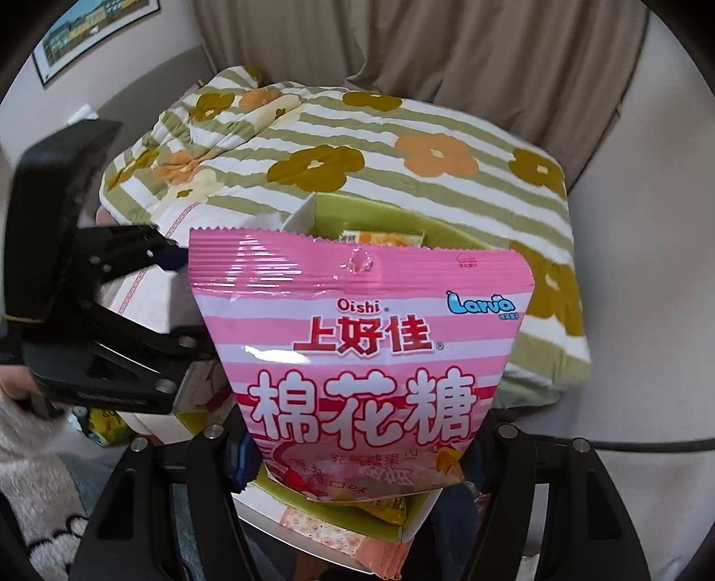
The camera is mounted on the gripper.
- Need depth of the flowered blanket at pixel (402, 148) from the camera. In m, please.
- approximately 0.802 m
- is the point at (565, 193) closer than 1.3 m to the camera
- yes
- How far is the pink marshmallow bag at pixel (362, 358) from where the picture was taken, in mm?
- approximately 72 mm
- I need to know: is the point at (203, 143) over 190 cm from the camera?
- no
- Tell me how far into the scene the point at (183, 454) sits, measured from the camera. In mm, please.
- approximately 67 mm
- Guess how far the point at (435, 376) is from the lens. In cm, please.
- approximately 7.2 cm
